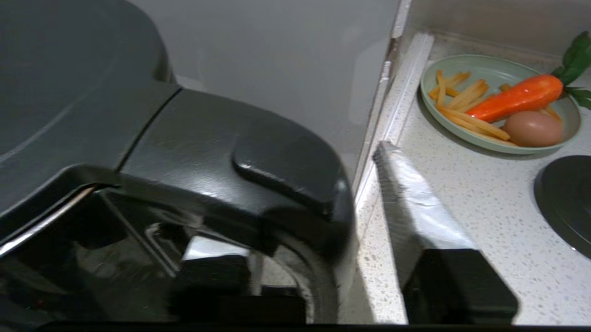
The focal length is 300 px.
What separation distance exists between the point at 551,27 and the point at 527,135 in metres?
0.161

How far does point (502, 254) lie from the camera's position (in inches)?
11.62

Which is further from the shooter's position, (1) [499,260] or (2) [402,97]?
(2) [402,97]

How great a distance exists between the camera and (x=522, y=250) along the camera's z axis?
29.8cm

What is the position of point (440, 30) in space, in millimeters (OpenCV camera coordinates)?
(207, -207, 437)

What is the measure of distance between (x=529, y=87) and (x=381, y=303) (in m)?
0.343

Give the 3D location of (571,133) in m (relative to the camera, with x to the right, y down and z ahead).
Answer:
(0.337, -0.046, 0.368)

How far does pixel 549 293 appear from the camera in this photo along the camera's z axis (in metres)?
0.272

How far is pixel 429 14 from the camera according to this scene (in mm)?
430

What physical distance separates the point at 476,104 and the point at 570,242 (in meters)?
0.195

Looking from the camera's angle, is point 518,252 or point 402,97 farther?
point 402,97

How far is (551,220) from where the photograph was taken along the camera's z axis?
0.309 metres

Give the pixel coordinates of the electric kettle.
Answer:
[139, 139]

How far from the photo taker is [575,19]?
0.377m

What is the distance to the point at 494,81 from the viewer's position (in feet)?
1.450

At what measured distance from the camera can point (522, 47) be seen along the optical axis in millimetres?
416

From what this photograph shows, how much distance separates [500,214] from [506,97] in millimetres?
166
